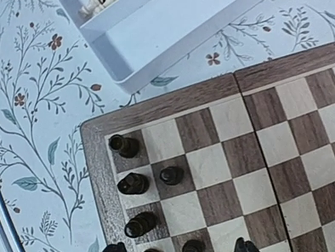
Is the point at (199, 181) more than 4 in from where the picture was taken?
Yes.
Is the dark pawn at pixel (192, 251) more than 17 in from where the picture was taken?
No.
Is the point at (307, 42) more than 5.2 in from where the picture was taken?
Yes.
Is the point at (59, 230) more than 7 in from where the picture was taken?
Yes.
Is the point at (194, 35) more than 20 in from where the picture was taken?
No.
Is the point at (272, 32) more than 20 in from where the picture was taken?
No.
